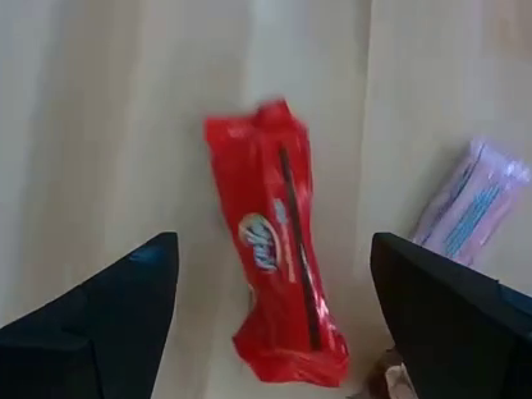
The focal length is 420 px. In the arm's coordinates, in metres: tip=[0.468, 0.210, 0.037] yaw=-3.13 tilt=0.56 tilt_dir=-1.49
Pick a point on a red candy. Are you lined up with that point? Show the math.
Red candy: pixel (279, 260)
Where the gripper would land: (285, 260)
Error right in the picture ~ -0.002 m
Error up in the picture ~ 0.000 m
Picture right, in the arm's axes = (cos(yaw), sin(yaw)) = (cos(-3.13), sin(-3.13)) = (-1.000, -0.012)
Picture up, in the arm's axes = (-sin(yaw), cos(yaw)) = (0.012, -1.000)
Move = error right * picture right + error up * picture up = -0.002 * (-1.000, -0.012) + 0.000 * (0.012, -1.000) = (0.002, 0.000) m
New position = tip + move = (0.468, 0.210) + (0.002, 0.000) = (0.470, 0.210) m
Distance to move = sqrt(0.002**2 + 0.000**2) = 0.002 m
Lined up (within 0.02 m)? 0.002 < 0.02, so yes
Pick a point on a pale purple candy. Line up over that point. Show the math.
Pale purple candy: pixel (473, 200)
Where the gripper would land: (285, 260)
Error right in the picture ~ 0.064 m
Error up in the picture ~ 0.020 m
Picture right, in the arm's axes = (cos(yaw), sin(yaw)) = (cos(-3.13), sin(-3.13)) = (-1.000, -0.012)
Picture up, in the arm's axes = (-sin(yaw), cos(yaw)) = (0.012, -1.000)
Move = error right * picture right + error up * picture up = 0.064 * (-1.000, -0.012) + 0.020 * (0.012, -1.000) = (-0.064, -0.021) m
New position = tip + move = (0.468, 0.210) + (-0.064, -0.021) = (0.404, 0.189) m
Distance to move = sqrt((-0.064)**2 + (-0.021)**2) = 0.067 m
Already lined up (within 0.02 m)? 0.067 >= 0.02, so no
